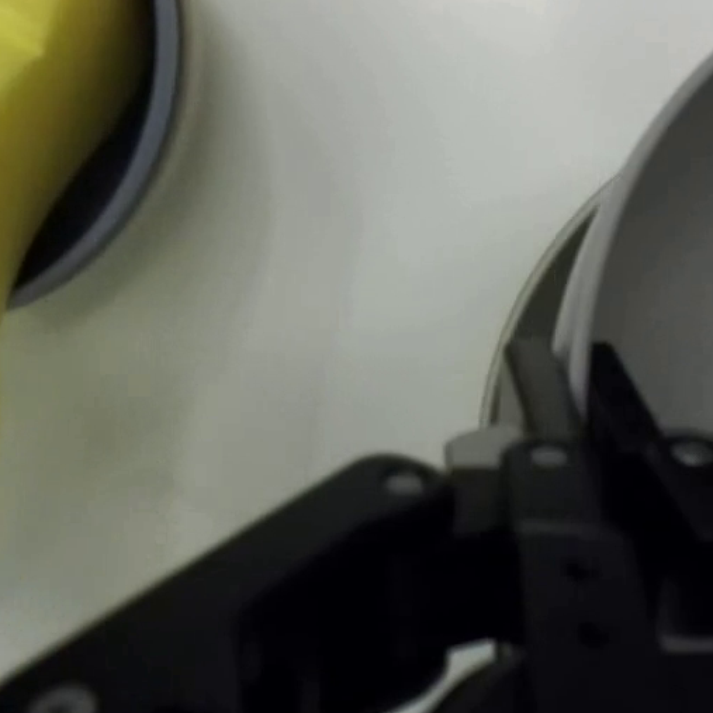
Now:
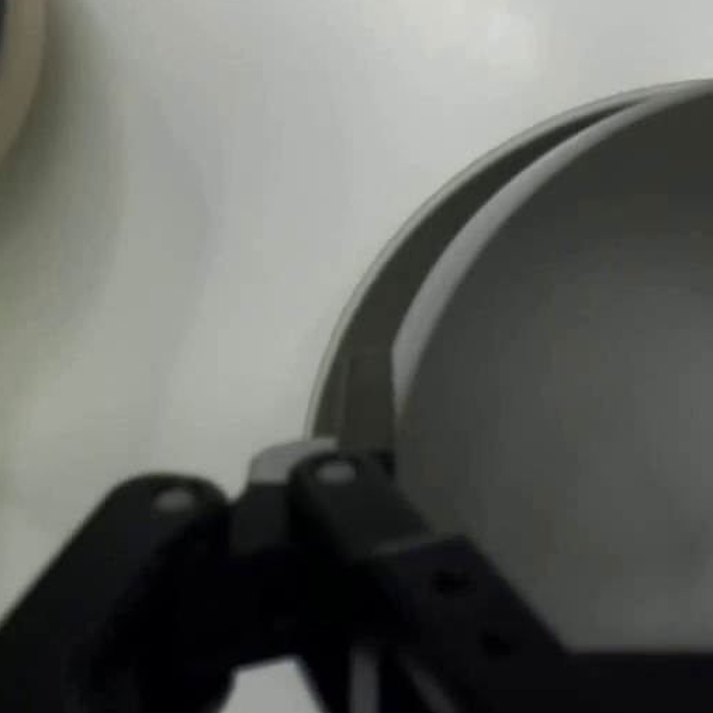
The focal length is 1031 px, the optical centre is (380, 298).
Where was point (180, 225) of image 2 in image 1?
[331, 226]
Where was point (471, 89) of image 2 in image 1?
[607, 78]
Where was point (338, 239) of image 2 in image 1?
[484, 231]
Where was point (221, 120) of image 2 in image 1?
[364, 122]
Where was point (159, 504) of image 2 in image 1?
on the gripper
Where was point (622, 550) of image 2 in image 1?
out of view
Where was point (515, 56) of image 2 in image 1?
[649, 43]
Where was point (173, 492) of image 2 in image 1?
on the gripper
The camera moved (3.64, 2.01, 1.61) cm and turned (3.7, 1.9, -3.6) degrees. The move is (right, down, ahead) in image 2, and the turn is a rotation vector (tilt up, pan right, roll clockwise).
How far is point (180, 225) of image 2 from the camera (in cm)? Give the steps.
Match in image 1: (331, 226)
Lens distortion: small
Corrected for the turn = (331, 226) rotated by (-3.7, -1.9, 3.6) degrees = (299, 289)
Parallax in x = 299 - 180 = 119 px
Pixels from centre = 299 - 380 = -81 px
Depth = (focal length * move right - pixels from centre * move ahead) / parallax = (1031 * 3.64 - (-81) * 1.61) / 119 = (3752.84 - (-130.41)) / 119 = 3883.25 / 119 = 32.6 cm
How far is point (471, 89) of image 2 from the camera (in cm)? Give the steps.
Match in image 1: (607, 78)
Lens distortion: small
Corrected for the turn = (607, 78) rotated by (-3.7, -1.9, 3.6) degrees = (580, 161)
Parallax in x = 580 - 471 = 109 px
Pixels from centre = 580 - 380 = 200 px
Depth = (focal length * move right - pixels from centre * move ahead) / parallax = (1031 * 3.64 - 200 * 1.61) / 109 = (3752.84 - 322) / 109 = 3430.84 / 109 = 31.5 cm
